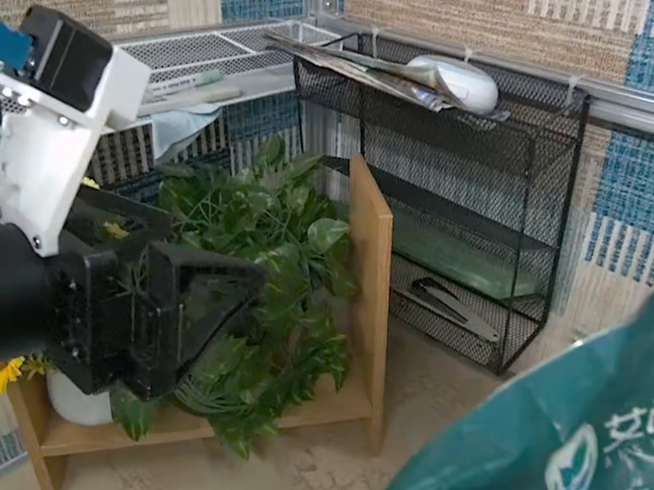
Of the surface at (x=382, y=130) and the surface at (x=408, y=439), is the latter farther from the camera? Write 1 for yes and 0 for no.
Answer:
0
the depth at the surface at (x=555, y=30)?
Answer:
65.7 cm
In this picture, how far from the camera is the surface at (x=291, y=174)?
Answer:
64.5 cm
